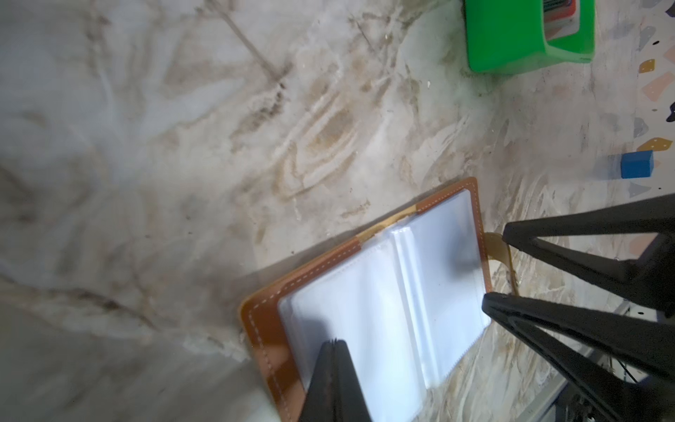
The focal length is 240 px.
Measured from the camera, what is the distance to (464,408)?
0.589 feet

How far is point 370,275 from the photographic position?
117 mm

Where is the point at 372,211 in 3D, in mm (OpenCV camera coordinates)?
(20, -5, 122)

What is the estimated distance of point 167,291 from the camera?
78mm

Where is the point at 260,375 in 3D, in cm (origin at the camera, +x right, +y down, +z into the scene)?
(-3.0, 5.8, 9.6)

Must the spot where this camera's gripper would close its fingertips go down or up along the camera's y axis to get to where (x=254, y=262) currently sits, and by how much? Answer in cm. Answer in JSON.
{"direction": "up", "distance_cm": 3.6}

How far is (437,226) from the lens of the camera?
0.468 ft

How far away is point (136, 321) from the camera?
7.4cm

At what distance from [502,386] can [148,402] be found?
0.860ft

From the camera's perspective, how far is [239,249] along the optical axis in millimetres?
89

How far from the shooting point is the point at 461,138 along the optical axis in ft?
0.52

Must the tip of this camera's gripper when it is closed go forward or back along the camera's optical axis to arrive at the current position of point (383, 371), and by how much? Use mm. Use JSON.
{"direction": "forward", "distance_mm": 29}

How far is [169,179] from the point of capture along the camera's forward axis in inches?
3.03

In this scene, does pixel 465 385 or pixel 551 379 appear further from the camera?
pixel 551 379

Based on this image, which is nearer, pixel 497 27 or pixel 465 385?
pixel 497 27

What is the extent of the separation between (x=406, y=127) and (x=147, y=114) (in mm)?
115

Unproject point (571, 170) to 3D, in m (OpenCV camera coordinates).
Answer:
(0.274, -0.056, 0.273)

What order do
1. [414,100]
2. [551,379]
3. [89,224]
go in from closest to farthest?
[89,224], [414,100], [551,379]

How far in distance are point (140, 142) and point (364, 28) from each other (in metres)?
0.10

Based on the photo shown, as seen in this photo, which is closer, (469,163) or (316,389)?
(316,389)

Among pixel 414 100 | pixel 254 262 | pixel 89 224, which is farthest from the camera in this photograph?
pixel 414 100

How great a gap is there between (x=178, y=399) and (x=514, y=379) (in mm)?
279

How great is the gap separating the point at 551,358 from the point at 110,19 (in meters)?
0.21

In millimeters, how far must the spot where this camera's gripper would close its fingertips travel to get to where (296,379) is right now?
19

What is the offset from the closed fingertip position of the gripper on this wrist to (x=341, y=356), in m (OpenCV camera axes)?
(0.004, -0.007, -0.011)

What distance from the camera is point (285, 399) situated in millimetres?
97

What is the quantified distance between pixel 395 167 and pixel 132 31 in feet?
0.37
